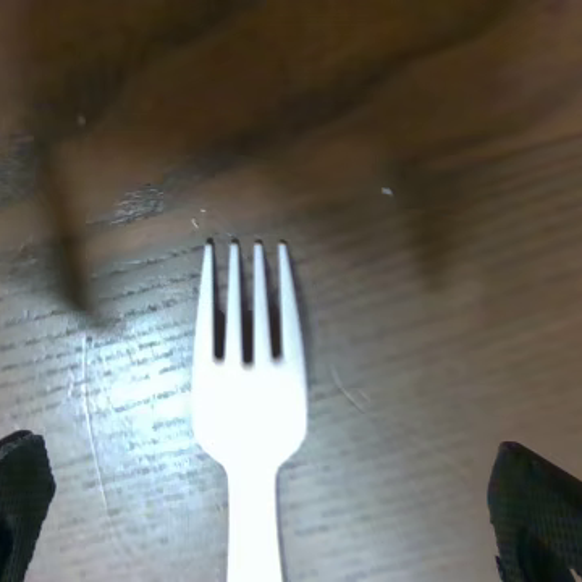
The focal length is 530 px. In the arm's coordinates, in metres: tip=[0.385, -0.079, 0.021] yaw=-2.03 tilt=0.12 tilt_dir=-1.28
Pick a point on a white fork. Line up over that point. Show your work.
White fork: at (246, 395)
Spot straight below the gripper: (253, 410)
Gap right in the image: about -0.002 m
Gap up in the image: about 0.004 m
Image right, in the arm's axes = (cos(yaw), sin(yaw)) = (cos(-2.03), sin(-2.03)) = (-0.443, -0.896)
Image up, in the arm's axes = (-sin(yaw), cos(yaw)) = (0.896, -0.443)
Move = gap right * image right + gap up * image up = -0.002 * (-0.443, -0.896) + 0.004 * (0.896, -0.443) = (0.004, 0.000) m
Target = tip + move = (0.385, -0.079) + (0.004, 0.000) = (0.389, -0.079) m
Length of the move = sqrt(0.004^2 + 0.000^2) = 0.004 m
Lined up before moving (within 0.02 m)? 0.004 < 0.02, so yes
